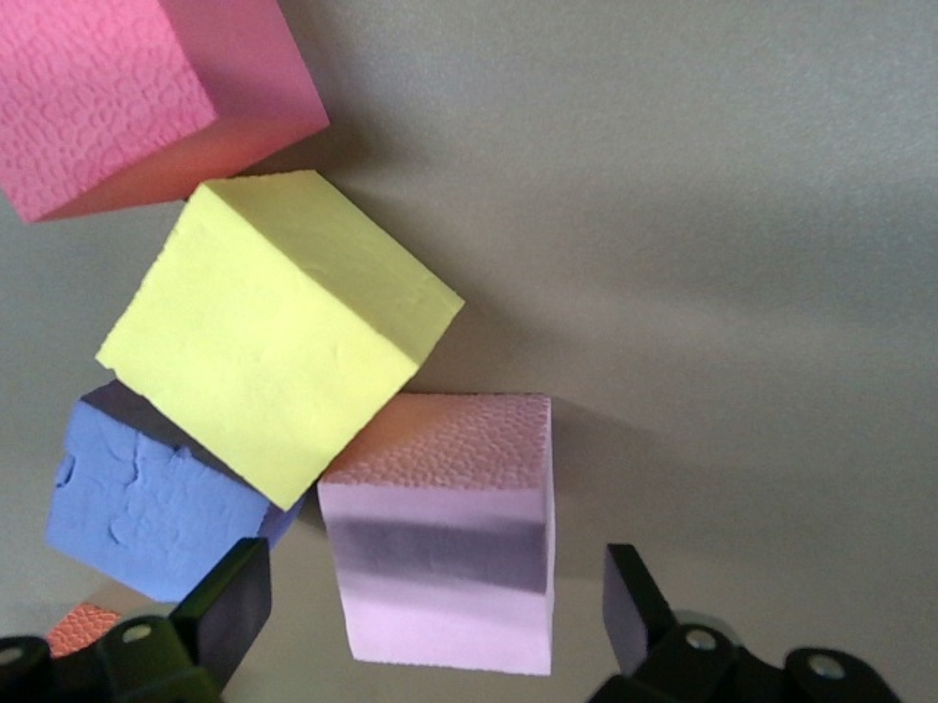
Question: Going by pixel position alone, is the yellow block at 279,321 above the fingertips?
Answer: Yes

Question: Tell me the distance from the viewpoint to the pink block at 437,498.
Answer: Approximately 14.4 cm

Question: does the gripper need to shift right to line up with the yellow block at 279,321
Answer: No

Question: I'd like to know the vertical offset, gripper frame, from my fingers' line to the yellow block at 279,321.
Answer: Up: 7.3 cm

